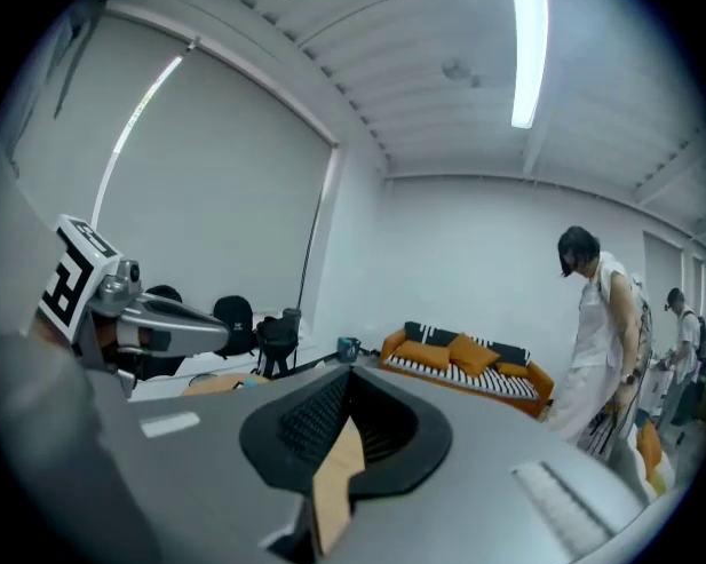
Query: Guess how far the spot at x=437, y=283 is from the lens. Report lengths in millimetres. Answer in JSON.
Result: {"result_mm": 2075}
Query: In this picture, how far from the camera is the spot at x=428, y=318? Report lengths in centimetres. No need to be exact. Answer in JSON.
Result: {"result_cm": 210}
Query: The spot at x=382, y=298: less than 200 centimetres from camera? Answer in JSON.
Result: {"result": false}
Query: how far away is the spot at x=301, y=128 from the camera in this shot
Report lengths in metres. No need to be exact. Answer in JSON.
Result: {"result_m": 1.35}
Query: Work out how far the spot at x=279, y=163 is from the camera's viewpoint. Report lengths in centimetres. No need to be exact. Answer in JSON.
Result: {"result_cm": 129}
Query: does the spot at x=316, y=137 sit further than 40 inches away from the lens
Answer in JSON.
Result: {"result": true}
